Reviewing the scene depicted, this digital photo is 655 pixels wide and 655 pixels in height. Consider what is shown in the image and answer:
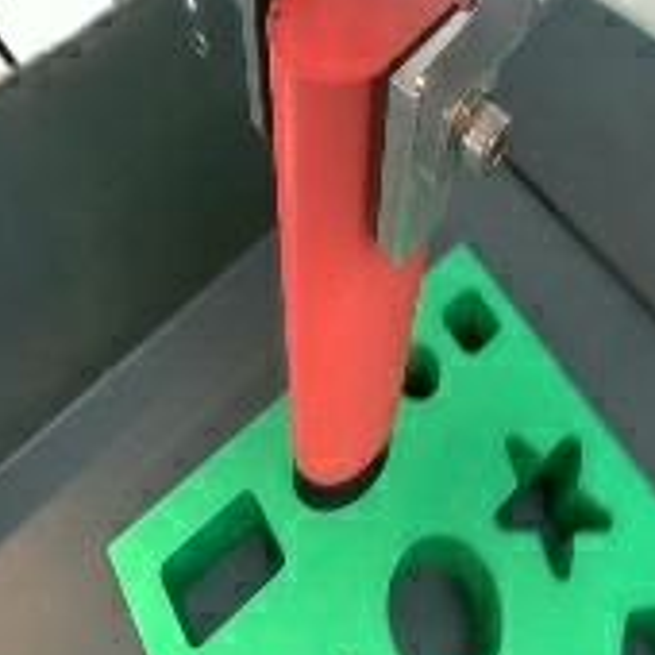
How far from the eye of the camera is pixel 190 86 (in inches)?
13.09

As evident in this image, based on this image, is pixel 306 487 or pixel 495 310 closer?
pixel 306 487

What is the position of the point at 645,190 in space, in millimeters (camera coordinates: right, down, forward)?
(205, -66, 386)

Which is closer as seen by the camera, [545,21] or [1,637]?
[1,637]

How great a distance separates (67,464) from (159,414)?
57 millimetres

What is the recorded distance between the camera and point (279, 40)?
0.377 feet

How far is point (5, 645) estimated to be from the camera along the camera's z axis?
0.320 meters

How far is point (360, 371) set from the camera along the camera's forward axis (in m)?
0.184

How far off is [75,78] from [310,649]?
23.3 cm

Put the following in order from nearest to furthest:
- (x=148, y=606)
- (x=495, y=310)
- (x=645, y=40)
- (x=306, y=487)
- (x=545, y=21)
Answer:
1. (x=148, y=606)
2. (x=306, y=487)
3. (x=495, y=310)
4. (x=645, y=40)
5. (x=545, y=21)

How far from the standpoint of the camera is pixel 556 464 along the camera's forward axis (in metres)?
0.330

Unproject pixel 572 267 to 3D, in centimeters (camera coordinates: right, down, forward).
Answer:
(16.5, -3.1, 40.6)

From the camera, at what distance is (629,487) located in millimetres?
302

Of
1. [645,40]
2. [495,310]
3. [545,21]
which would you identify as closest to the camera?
[495,310]

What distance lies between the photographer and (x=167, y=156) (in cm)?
34.1

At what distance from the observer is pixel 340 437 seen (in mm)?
208

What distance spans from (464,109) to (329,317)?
0.067m

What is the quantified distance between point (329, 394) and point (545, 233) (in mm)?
278

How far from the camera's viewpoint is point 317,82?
110 millimetres

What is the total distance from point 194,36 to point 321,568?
0.219 metres

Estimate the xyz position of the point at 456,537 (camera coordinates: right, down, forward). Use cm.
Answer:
(6.1, 7.5, 29.3)

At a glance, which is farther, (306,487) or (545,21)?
(545,21)

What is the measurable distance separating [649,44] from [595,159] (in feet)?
0.204
